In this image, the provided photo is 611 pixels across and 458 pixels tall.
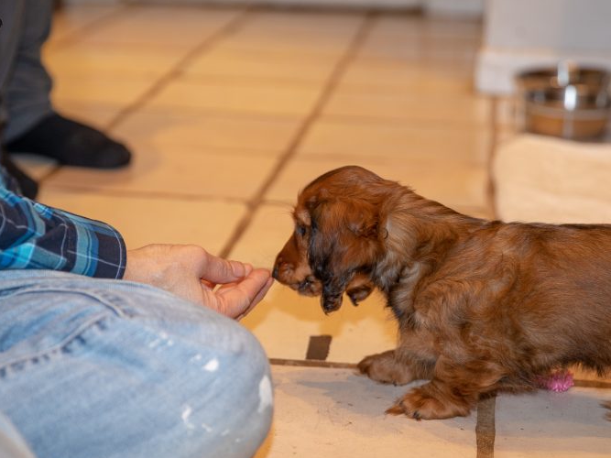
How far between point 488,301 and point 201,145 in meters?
1.73

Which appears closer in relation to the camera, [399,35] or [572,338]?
[572,338]

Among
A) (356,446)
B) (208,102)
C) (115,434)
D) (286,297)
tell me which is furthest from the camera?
(208,102)

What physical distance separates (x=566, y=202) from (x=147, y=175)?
3.72 ft

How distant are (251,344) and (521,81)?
2571 mm

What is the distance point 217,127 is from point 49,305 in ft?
7.14

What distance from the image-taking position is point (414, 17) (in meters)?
5.39

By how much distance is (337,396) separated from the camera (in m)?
1.81

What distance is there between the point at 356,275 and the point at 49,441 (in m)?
0.64

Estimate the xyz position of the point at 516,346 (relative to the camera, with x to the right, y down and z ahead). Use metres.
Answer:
(0.33, 0.18, 1.67)

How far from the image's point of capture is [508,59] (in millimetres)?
3981

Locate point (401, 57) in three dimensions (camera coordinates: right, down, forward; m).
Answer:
(0.40, -0.72, 4.49)

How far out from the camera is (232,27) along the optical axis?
5.02 metres

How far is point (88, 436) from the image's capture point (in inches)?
50.1

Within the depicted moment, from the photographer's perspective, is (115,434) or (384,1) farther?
(384,1)

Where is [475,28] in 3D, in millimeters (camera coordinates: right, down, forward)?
(823, -969, 5169)

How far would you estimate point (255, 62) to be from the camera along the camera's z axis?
433 centimetres

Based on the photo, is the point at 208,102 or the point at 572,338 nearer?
the point at 572,338

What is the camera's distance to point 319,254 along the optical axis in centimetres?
171

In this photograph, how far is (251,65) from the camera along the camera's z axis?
4.29 metres

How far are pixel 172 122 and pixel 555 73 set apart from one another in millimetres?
1382

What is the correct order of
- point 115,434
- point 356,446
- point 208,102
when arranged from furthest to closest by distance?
point 208,102
point 356,446
point 115,434

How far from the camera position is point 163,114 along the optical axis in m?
3.59
